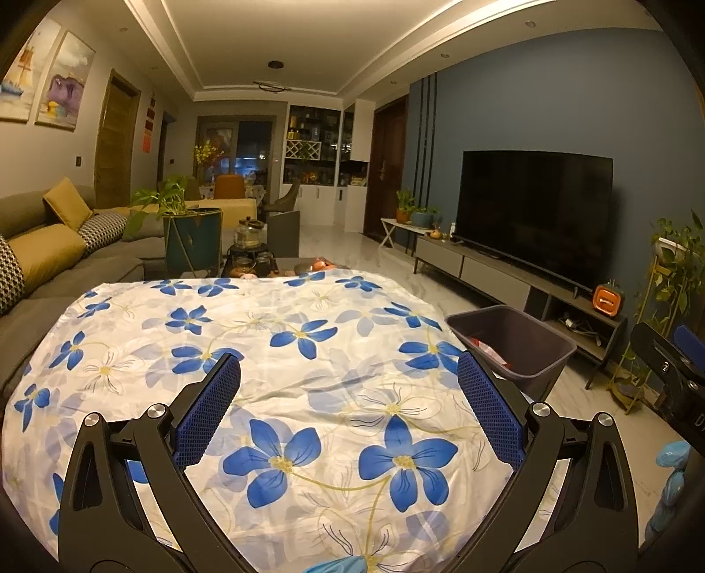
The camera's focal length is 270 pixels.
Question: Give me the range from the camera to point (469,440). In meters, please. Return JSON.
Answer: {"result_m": 0.224}

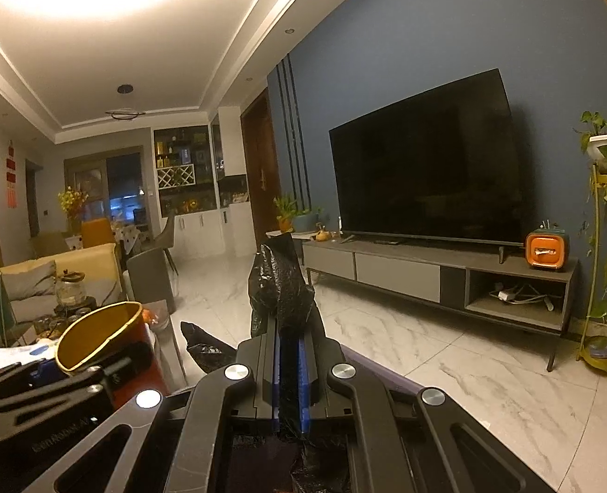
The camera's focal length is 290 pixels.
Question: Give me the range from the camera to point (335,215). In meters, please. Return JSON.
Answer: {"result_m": 2.600}

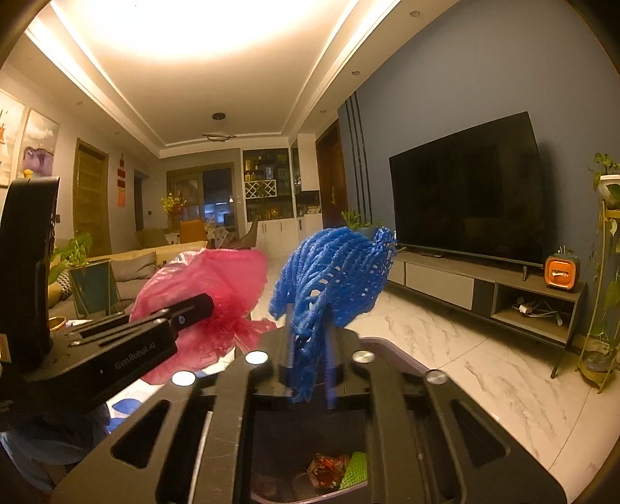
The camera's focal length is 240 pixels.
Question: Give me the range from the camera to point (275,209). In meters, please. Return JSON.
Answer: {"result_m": 4.959}

